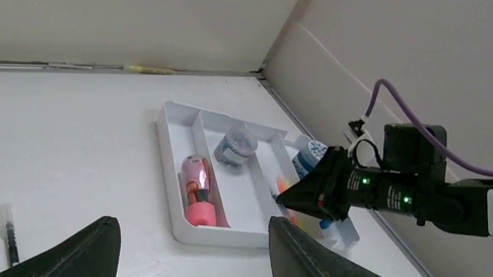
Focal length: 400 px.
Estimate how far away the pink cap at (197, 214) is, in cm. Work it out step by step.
Physical span ≈ 4.1 cm
Edge pixels: (186, 214), (215, 214)
Span in pixels = 215 - 186 = 29 px
Depth = focal length * physical span / span in pixels = 400 * 4.1 / 29 = 56.6 cm
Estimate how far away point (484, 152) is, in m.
0.690
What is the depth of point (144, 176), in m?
0.608
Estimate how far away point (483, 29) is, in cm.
66.4
